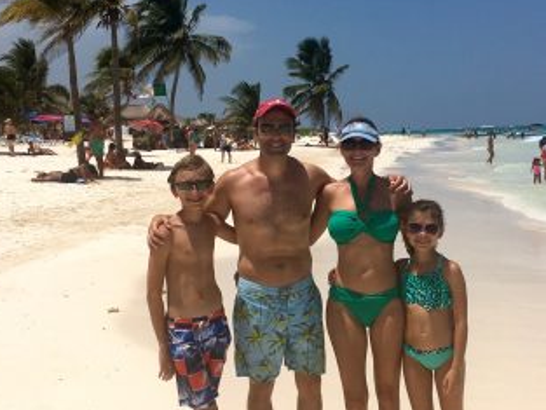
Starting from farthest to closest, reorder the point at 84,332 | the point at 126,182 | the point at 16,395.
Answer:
the point at 126,182 > the point at 84,332 > the point at 16,395

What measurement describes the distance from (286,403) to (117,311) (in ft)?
8.74

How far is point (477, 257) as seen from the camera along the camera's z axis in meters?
10.5

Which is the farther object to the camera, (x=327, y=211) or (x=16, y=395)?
(x=16, y=395)

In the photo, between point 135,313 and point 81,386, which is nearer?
point 81,386

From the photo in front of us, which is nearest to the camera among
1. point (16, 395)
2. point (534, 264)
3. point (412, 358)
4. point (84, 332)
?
point (412, 358)

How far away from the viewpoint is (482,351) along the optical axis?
5.98m

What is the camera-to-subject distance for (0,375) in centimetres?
533

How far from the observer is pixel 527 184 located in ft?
82.2

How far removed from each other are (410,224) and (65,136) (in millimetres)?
53298

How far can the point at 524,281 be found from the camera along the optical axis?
881 centimetres

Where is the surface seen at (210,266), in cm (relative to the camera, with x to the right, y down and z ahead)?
(-28, 28, 354)

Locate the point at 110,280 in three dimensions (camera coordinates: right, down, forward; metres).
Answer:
(-1.73, 0.81, 8.47)

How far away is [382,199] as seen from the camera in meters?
3.55

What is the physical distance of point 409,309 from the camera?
3475 mm

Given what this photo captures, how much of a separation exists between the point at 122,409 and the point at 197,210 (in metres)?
1.85

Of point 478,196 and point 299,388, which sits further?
point 478,196

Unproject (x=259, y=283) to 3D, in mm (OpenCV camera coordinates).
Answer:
(-63, 368, 3643)

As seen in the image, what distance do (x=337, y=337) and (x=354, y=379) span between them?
212 millimetres

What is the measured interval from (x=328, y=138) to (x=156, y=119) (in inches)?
781

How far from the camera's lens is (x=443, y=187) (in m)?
24.3

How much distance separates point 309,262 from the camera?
3.74 m

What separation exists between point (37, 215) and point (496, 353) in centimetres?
1049
